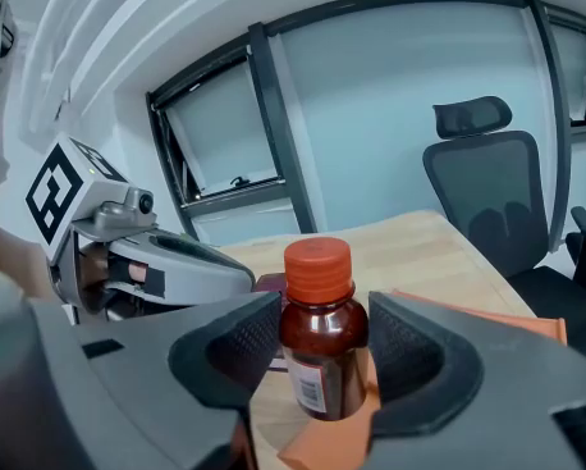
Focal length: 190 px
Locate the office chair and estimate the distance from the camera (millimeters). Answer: (489, 178), 469mm
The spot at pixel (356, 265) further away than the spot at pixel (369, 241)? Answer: no
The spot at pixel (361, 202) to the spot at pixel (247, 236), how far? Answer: Estimated: 782mm.
